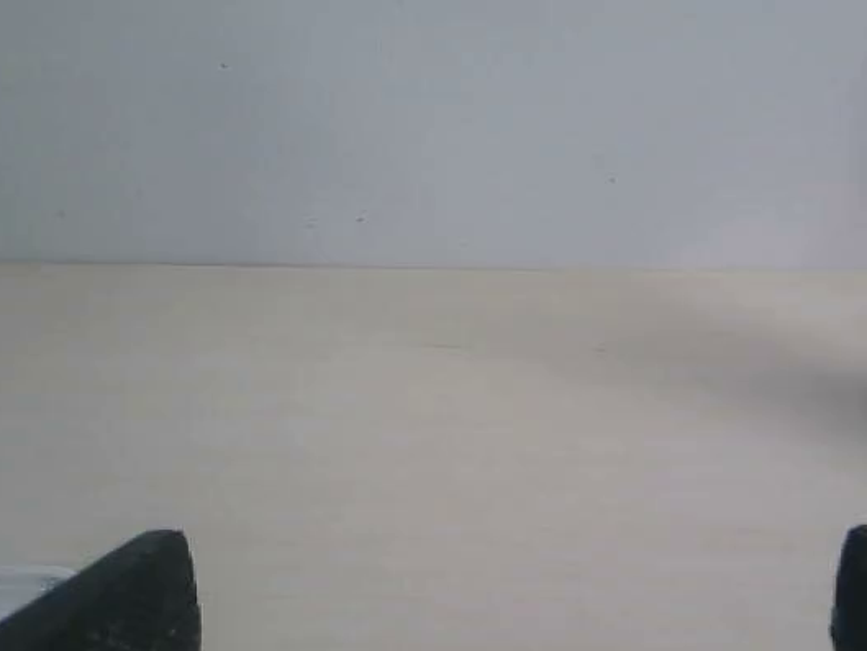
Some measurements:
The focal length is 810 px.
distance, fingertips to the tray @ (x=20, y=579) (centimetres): 33.8
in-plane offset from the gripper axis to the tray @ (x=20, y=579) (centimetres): 21.9 to the left, 14.7 down
